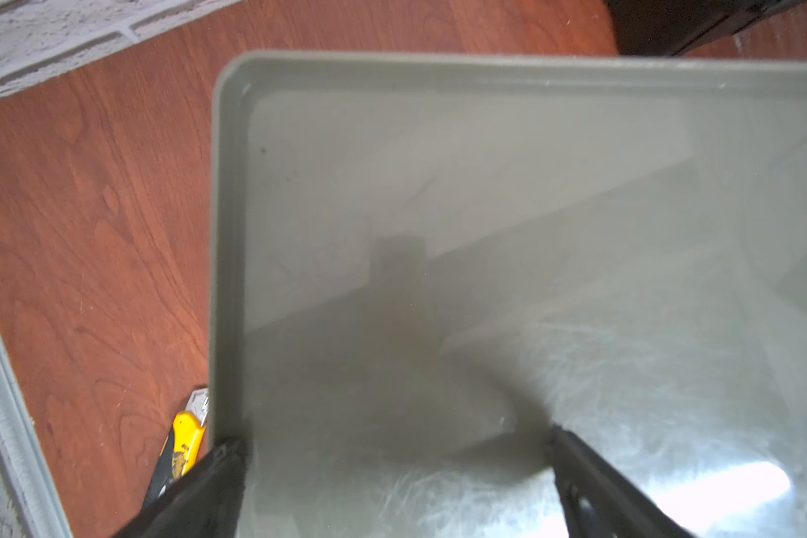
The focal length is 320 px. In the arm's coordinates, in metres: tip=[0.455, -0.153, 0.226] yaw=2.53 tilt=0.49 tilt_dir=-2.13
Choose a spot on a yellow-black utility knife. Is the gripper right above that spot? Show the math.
Yellow-black utility knife: pixel (176, 461)
Where the gripper would land: (400, 434)
Error right in the image ≈ -0.214 m
Error up in the image ≈ -0.117 m
Image right, in the arm's axes = (cos(yaw), sin(yaw)) = (cos(2.53), sin(2.53)) = (-0.819, 0.574)
Image up, in the arm's axes = (-sin(yaw), cos(yaw)) = (-0.574, -0.819)
Move = error right × image right + error up × image up = -0.214 × (-0.819, 0.574) + (-0.117) × (-0.574, -0.819) = (0.242, -0.027) m
New position = tip + move = (0.455, -0.153) + (0.242, -0.027) = (0.697, -0.180) m
Length of the move = √(0.242² + (-0.027)²) = 0.244 m
Lined up (within 0.02 m)? 0.244 ≥ 0.02, so no
